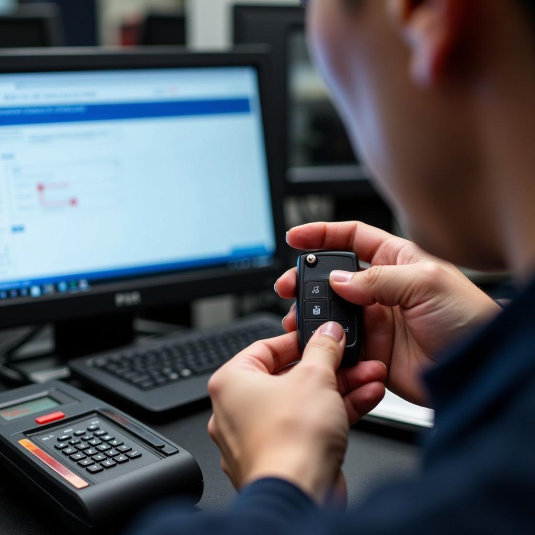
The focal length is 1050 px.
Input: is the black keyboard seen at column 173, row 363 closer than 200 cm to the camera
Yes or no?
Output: yes
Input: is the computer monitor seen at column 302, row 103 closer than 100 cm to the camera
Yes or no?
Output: no
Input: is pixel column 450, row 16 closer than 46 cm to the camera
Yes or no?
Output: no
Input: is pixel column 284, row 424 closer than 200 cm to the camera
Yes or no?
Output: yes
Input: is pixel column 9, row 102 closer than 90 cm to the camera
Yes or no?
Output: no
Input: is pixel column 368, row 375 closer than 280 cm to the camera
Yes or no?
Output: yes
